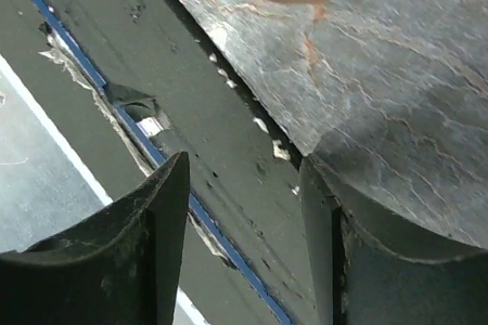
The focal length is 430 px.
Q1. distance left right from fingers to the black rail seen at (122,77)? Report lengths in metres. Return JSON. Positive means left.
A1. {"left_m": 0.054}

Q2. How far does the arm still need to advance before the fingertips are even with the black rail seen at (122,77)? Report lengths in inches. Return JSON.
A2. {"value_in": 2.0}

